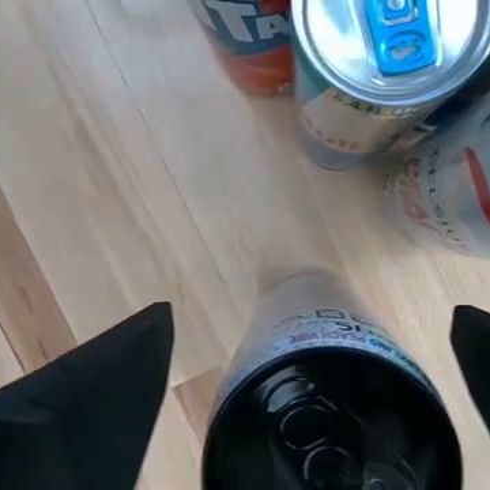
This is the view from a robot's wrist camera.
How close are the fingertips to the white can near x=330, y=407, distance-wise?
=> Around 22 mm.
